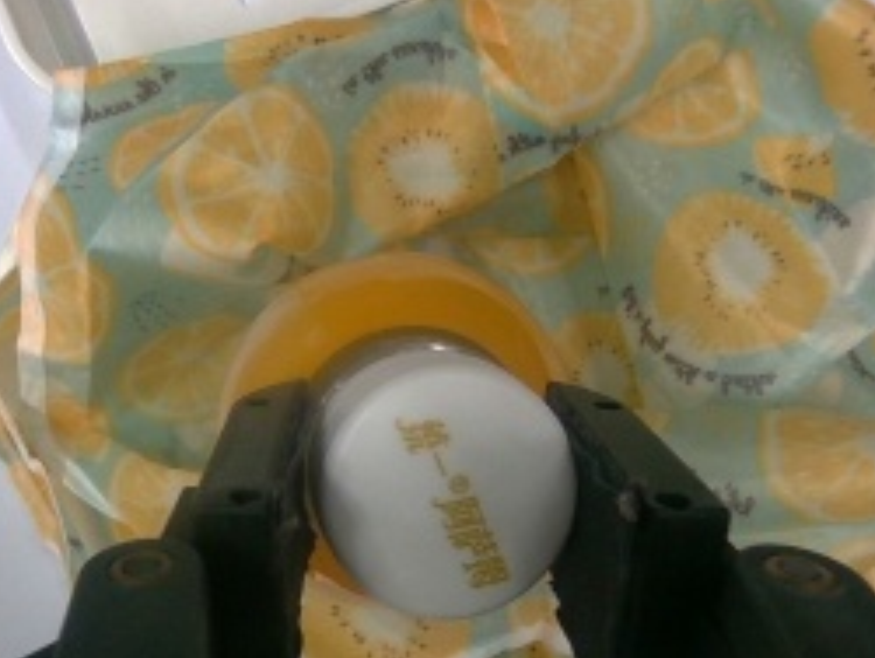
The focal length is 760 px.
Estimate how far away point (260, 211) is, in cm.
17.4
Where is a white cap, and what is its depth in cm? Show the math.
Pixel: (446, 477)
Endpoints: (442, 348), (442, 614)
Size in pixels = 614 − 348 = 266 px
Actual size ≈ 3.3 cm
Depth = focal length × actual size ÷ size in pixels = 760 × 3.3 ÷ 266 = 9.4 cm
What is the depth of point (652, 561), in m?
0.077
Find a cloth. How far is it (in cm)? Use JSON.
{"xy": [691, 159], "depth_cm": 21.8}
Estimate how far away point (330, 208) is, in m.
0.191
